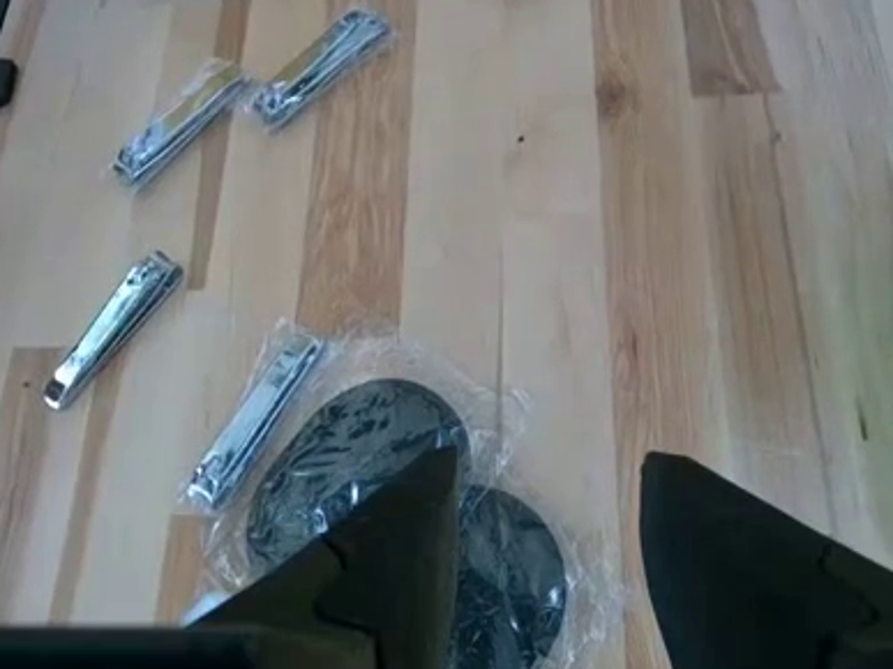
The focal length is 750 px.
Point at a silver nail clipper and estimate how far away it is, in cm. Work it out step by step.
Pixel: (151, 277)
Opposite edges: (44, 399), (169, 260)
Size in the image = √((169 - 44)² + (399 - 260)²) = 187 px
Real size ≈ 7.9 cm
Depth = focal length × real size / size in the image = 750 × 7.9 / 187 = 31.7 cm
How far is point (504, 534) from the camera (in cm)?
27.2
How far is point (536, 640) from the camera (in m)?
0.26
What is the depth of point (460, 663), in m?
0.26
